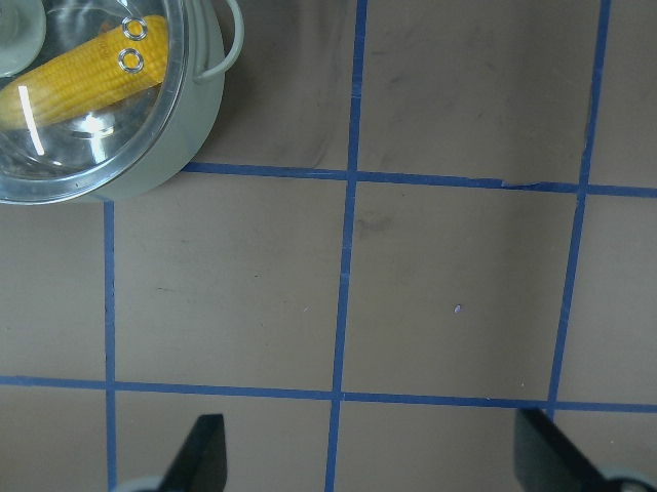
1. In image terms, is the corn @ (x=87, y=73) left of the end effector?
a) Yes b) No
a) Yes
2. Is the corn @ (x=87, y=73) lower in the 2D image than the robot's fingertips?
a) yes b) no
b) no
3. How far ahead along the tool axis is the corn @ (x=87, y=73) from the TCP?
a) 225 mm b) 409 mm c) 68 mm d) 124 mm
a) 225 mm
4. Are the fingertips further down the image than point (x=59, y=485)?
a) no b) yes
a) no
